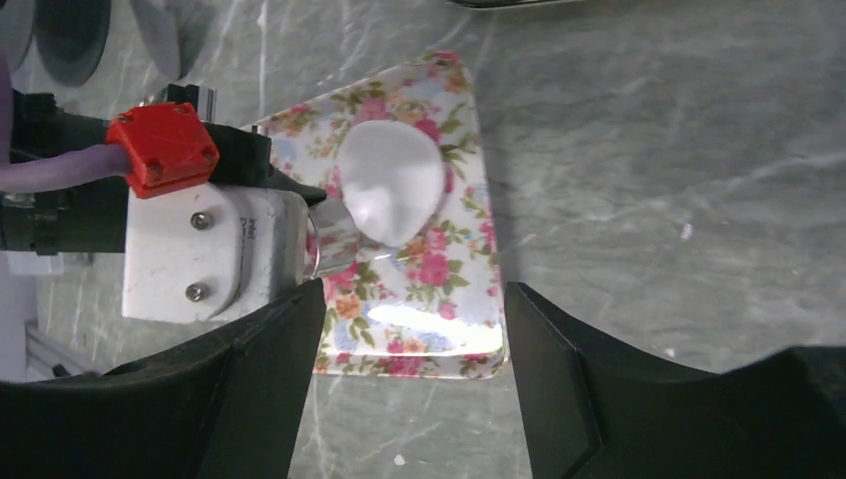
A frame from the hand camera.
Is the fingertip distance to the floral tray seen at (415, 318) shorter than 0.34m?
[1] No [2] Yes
[2] Yes

